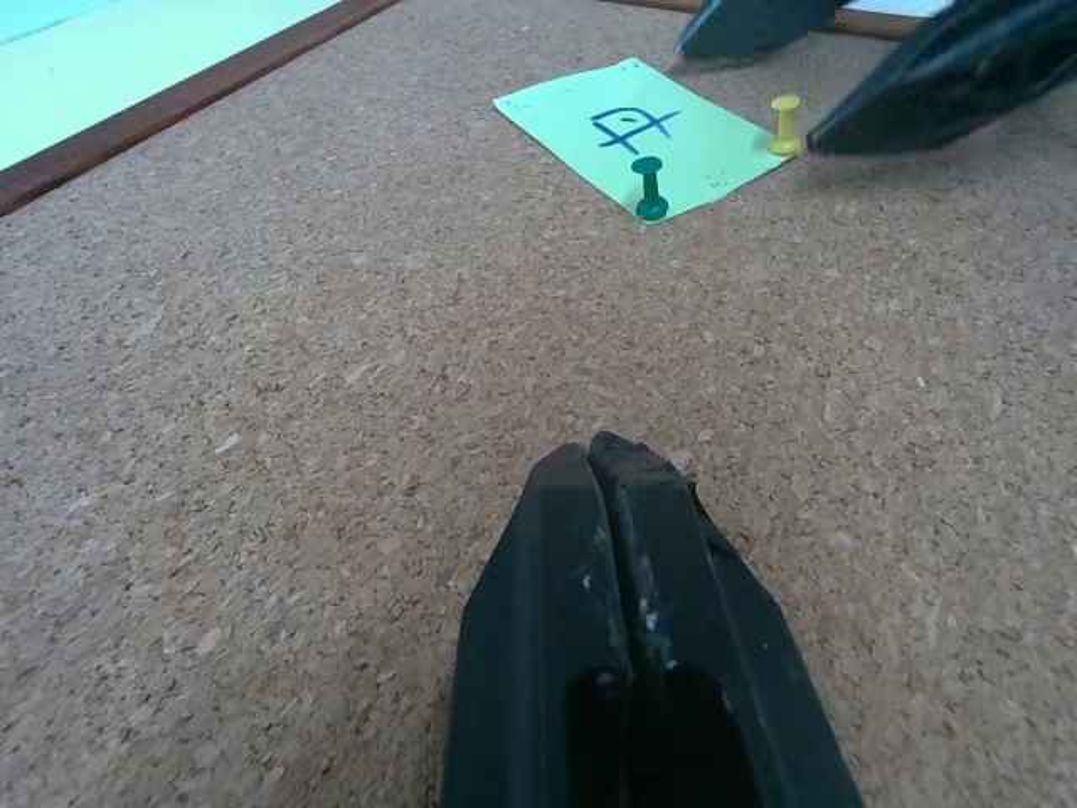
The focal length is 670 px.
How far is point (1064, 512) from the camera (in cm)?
9.8
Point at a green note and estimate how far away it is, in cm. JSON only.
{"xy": [603, 118], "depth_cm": 18.7}
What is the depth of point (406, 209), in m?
0.16
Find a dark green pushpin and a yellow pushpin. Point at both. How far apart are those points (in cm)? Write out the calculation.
Dark green pushpin: at (652, 209), depth ≈ 15.3 cm
Yellow pushpin: at (786, 143), depth ≈ 16.8 cm
Gap across the image ≈ 4.3 cm
Depth gap = 16.8 - 15.3 = 1.5 cm
Straight-line distance = sqrt(gap across the image^2 + depth gap^2) = sqrt(4.3^2 + 1.5^2) = 4.6 cm
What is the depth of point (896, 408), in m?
0.11
